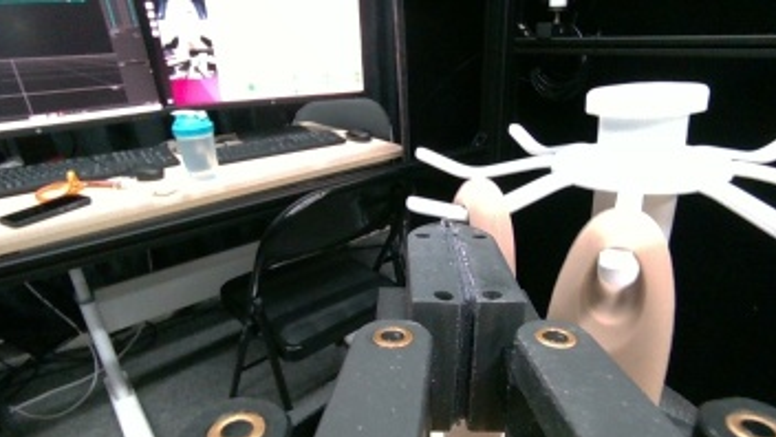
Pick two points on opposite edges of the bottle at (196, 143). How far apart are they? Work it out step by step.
True size ≈ 8.3 cm
Opposite edges: (176, 146), (211, 142)
Apparent size = sqrt((211 - 176)^2 + (146 - 142)^2) = 35 px
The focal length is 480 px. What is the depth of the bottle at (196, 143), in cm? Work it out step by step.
Distance = focal length * true size / apparent size = 480 * 8.3 / 35 = 113.8 cm
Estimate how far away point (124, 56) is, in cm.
128.6
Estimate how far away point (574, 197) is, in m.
1.381
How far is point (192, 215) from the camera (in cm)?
97.8
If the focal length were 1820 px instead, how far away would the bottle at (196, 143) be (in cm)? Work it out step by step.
Distance = focal length * true size / apparent size = 1820 * 8.3 / 35 = 431.6 cm
